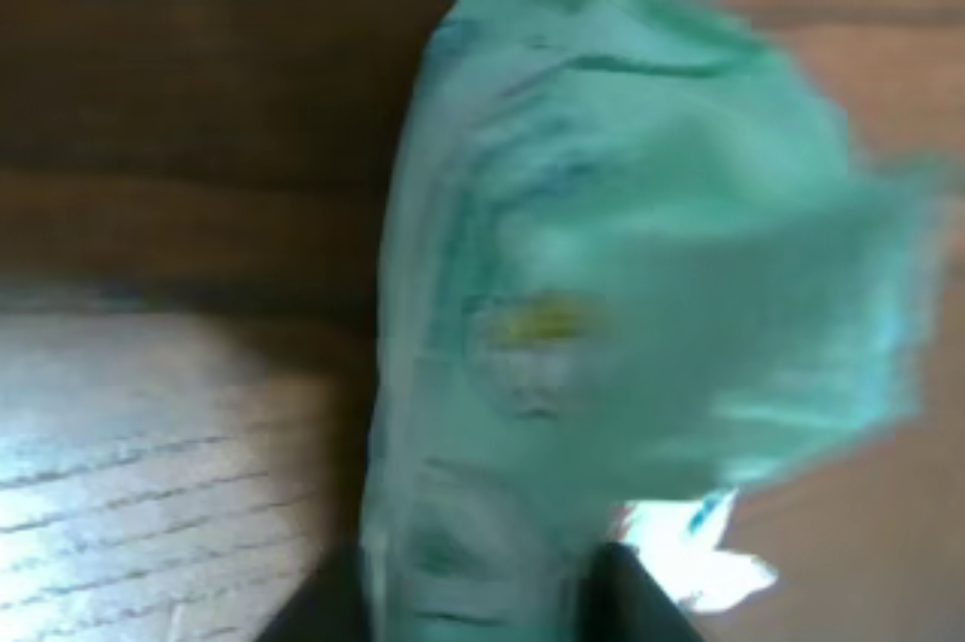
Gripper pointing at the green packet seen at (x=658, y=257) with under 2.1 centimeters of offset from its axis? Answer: no
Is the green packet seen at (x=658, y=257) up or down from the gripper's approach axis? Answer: up
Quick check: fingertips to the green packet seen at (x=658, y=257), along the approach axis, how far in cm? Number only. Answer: 0.8
